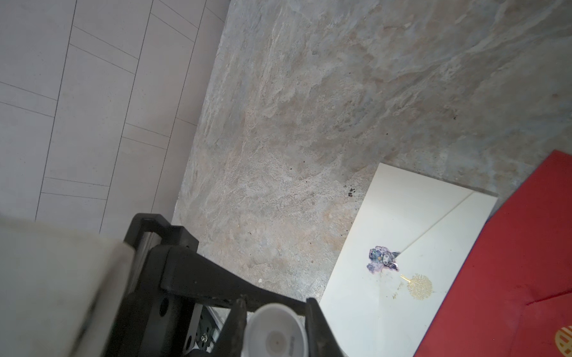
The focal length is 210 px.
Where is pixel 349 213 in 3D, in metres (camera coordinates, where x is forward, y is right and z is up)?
(0.297, 0.085, -0.046)

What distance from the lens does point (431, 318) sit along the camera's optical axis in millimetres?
219

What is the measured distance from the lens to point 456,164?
0.24 m

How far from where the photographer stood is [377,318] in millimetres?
249

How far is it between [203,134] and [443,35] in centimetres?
53.7

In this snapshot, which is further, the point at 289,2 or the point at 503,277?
the point at 289,2

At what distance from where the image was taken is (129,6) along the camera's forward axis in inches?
20.53

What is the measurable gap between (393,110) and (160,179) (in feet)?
2.18

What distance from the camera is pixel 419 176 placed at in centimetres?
25.2

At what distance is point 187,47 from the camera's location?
630 mm

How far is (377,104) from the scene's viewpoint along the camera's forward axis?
300 mm

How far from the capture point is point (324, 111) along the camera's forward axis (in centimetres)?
35.2

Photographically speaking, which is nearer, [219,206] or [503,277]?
[503,277]

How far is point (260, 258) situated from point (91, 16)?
2.097 ft

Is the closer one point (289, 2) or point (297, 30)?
point (297, 30)

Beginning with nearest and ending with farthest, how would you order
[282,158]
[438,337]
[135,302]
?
1. [135,302]
2. [438,337]
3. [282,158]

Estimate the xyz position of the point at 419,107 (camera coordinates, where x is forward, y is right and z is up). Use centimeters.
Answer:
(26.8, 15.4, 7.7)

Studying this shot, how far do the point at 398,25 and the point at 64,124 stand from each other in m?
0.71

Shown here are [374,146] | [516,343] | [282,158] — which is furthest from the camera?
[282,158]

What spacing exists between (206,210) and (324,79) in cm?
38.6

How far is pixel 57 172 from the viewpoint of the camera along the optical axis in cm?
49.5

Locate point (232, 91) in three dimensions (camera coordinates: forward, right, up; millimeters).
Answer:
(539, -136, 201)

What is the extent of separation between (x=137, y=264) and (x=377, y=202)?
0.838 feet
